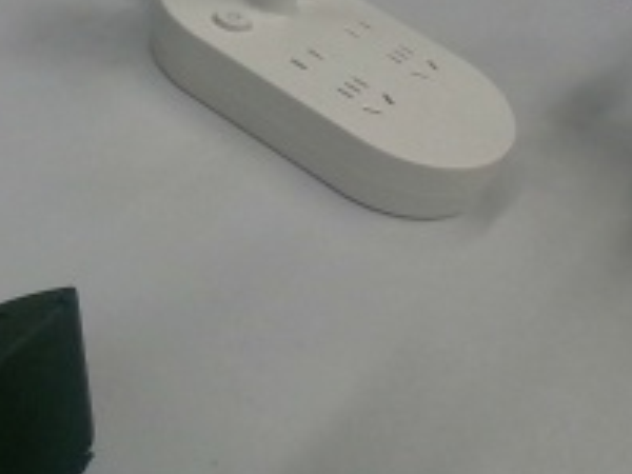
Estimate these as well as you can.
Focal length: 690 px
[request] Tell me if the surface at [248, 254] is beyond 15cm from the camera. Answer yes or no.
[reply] yes
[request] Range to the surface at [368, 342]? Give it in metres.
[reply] 0.243
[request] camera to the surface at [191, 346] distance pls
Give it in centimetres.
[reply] 22.5
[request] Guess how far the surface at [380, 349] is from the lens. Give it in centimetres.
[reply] 24.2
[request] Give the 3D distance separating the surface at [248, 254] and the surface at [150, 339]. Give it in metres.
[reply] 0.052
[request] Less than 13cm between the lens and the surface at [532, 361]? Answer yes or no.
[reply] no
